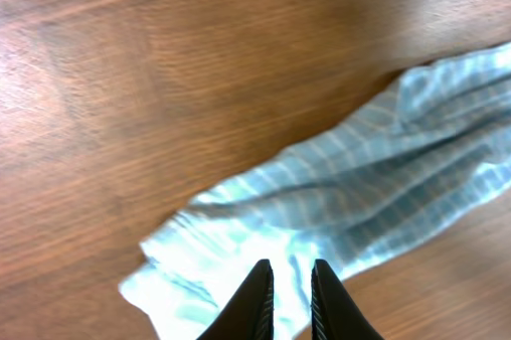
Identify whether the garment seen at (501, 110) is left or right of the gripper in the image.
Right.

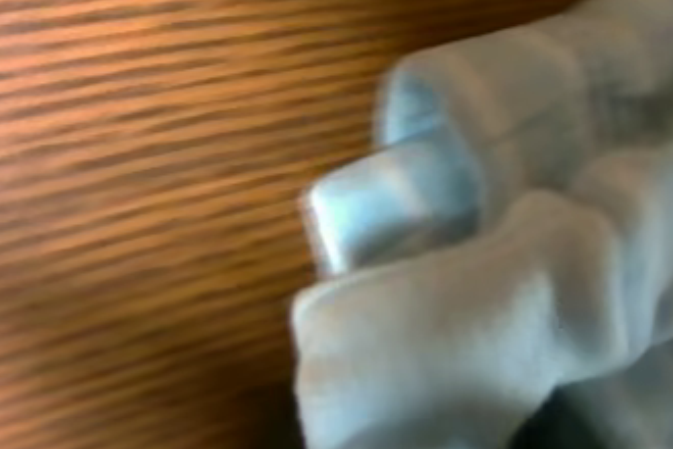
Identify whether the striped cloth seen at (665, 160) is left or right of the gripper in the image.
Right.

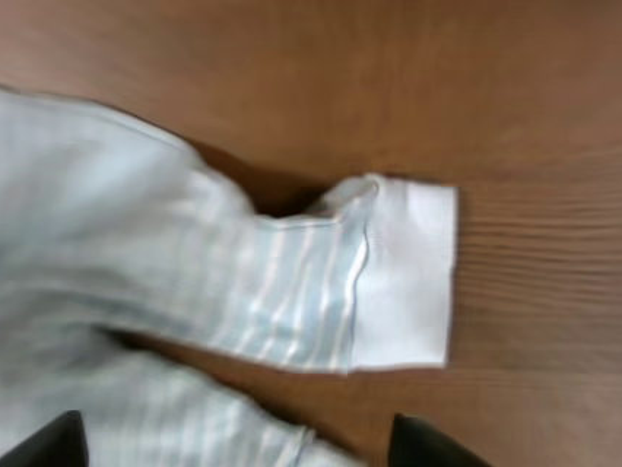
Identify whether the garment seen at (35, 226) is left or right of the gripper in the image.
Left.

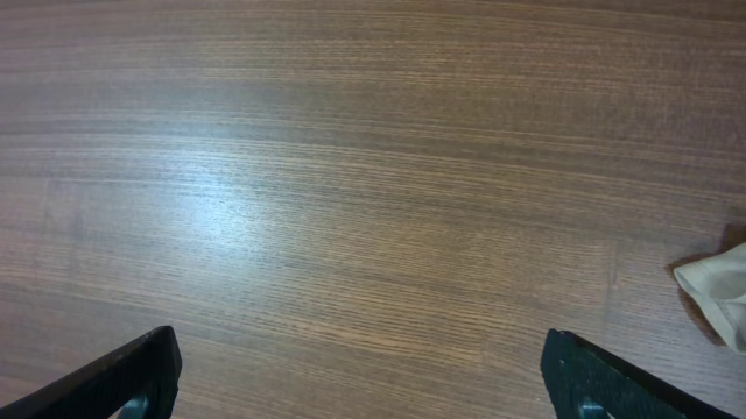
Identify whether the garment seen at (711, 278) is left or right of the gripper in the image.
Right.

